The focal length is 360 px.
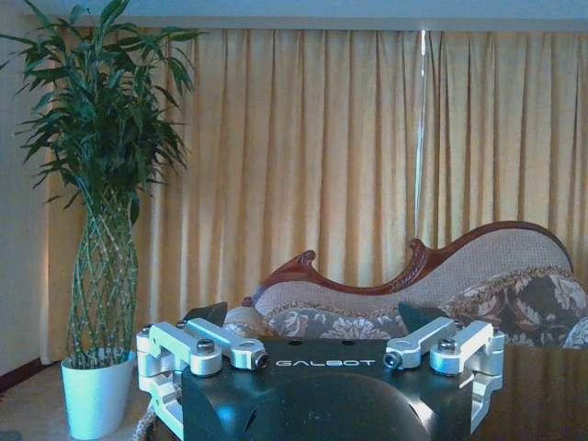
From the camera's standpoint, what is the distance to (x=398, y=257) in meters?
2.380

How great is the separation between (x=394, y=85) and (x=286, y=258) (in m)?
1.365

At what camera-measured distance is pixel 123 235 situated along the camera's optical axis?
1841 mm

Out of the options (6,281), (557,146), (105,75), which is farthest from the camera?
(557,146)

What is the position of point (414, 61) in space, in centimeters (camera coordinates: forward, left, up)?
(240.7, -79.9, 109.6)

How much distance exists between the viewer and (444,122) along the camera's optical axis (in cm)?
241.4

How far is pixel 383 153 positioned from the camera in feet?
7.907

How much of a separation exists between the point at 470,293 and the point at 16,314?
103.04 inches

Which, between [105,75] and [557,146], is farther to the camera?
[557,146]

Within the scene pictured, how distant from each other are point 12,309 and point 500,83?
3.462 meters

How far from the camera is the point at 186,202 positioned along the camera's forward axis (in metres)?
2.456

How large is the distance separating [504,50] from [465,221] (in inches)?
47.00

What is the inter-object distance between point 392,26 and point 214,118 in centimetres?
132.0

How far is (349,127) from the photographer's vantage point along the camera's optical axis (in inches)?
95.31

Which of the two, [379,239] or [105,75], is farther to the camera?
[379,239]

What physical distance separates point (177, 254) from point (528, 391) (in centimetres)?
223.3

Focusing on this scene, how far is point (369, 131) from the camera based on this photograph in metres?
2.422

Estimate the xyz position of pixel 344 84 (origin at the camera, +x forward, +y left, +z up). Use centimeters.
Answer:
(242.4, -33.3, 94.0)

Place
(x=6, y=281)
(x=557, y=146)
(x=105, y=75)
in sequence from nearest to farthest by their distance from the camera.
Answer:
(x=105, y=75), (x=6, y=281), (x=557, y=146)

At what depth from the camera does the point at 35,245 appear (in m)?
2.350

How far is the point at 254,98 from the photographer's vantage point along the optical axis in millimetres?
2446

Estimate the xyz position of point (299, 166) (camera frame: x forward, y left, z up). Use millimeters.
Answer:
(2430, -24, 390)
